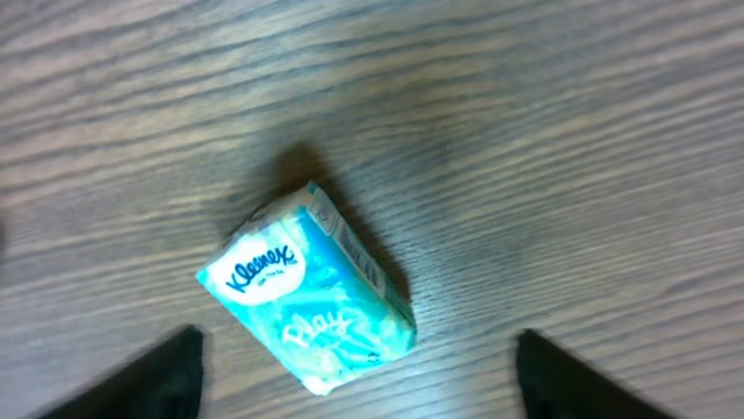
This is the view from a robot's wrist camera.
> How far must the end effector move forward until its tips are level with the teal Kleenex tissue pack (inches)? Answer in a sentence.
Measured along the approach axis, the fingertips are short of the teal Kleenex tissue pack by 1.4 inches.
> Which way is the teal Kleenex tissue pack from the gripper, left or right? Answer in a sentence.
The lateral correction needed for the teal Kleenex tissue pack is to the left.
